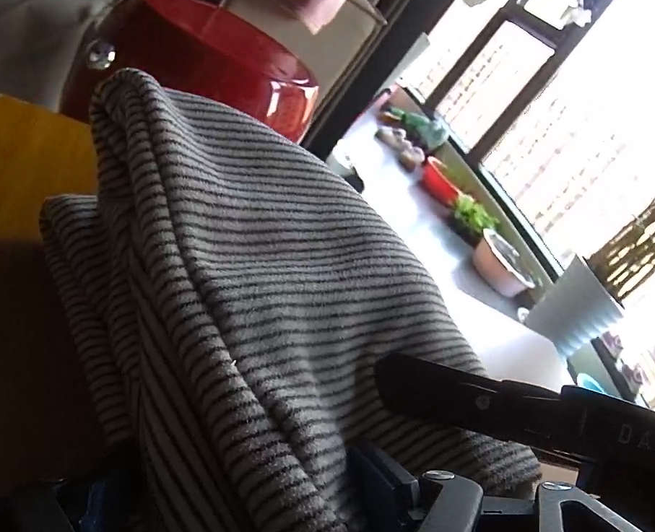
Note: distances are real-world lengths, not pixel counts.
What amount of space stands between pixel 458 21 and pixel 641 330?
2.628 m

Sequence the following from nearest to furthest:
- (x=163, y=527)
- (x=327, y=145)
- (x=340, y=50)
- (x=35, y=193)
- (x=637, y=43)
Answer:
(x=163, y=527), (x=35, y=193), (x=340, y=50), (x=327, y=145), (x=637, y=43)

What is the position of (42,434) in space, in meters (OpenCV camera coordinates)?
(-0.086, 0.051, 0.143)

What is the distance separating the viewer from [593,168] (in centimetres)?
251.1

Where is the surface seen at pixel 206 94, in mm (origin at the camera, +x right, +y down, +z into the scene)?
(-106, -161, 474)

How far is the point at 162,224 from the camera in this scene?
133 mm

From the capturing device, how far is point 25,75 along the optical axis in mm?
657

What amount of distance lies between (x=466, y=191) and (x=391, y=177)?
23.11 inches

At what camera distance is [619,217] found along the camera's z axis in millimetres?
2332

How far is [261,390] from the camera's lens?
0.122 metres

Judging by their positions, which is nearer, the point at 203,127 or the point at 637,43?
the point at 203,127

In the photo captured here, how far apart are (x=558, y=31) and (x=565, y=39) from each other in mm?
92

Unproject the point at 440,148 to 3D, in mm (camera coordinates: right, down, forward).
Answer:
(706, -728, 3246)

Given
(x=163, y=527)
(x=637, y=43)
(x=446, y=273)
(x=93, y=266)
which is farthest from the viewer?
(x=637, y=43)

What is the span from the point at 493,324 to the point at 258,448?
36.9 centimetres

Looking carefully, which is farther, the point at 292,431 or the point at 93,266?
the point at 93,266

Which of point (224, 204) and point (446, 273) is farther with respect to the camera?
point (446, 273)

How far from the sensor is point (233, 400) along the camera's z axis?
4.57 inches

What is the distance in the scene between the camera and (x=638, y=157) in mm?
2297

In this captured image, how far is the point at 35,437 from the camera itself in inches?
5.53

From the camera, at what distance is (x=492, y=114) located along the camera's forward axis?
3.173 meters

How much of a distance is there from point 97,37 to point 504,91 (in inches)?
122.19

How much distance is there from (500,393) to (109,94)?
144 mm
